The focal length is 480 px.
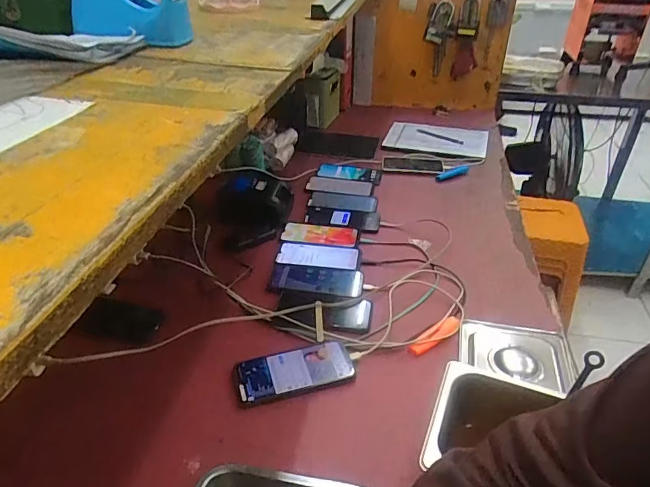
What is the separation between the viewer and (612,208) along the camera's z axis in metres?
2.535

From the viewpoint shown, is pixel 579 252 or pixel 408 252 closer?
pixel 408 252

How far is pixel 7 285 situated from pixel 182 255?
0.618m

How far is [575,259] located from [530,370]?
98.2 cm

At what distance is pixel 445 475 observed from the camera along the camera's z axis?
0.323 meters

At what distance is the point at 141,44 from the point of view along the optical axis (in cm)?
56.1

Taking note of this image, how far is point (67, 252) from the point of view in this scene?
225 millimetres

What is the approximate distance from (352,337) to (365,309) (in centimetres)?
6.7

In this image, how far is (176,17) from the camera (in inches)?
23.22

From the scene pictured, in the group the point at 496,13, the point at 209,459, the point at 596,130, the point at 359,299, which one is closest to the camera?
the point at 209,459

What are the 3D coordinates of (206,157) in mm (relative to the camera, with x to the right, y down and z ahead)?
(-81, -58, 326)

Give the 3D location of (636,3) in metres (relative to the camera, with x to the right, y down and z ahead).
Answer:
(1.183, -0.909, 1.846)

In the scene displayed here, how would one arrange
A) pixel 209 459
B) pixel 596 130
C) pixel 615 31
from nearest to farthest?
pixel 209 459, pixel 615 31, pixel 596 130

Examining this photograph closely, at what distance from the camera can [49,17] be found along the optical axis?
61.5 centimetres

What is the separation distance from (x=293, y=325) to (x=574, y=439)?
533 mm

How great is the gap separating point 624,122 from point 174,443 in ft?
8.338

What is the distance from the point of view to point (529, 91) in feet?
5.613

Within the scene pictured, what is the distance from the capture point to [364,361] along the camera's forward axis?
722 millimetres

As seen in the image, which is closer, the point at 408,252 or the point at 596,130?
the point at 408,252

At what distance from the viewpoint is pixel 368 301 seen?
82.8 centimetres

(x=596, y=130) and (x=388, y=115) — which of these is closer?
(x=388, y=115)

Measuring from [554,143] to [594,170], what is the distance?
577 mm

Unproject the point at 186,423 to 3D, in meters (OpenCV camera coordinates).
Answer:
(-0.182, 0.238, 0.619)
